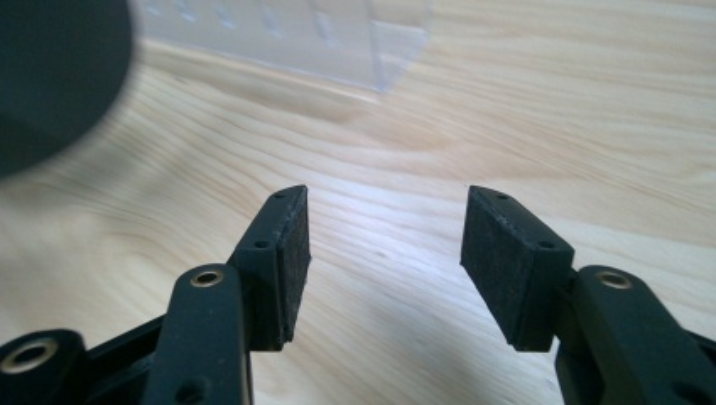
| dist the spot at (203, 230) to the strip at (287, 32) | 12.1 cm |
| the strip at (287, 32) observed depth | 21.0 cm |
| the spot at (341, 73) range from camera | 21.4 cm |
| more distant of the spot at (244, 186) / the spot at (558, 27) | The spot at (558, 27) |
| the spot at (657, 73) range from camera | 18.5 cm |
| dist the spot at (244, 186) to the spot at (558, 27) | 20.6 cm |
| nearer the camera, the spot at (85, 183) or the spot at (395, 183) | The spot at (395, 183) |
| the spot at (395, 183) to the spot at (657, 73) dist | 14.7 cm |
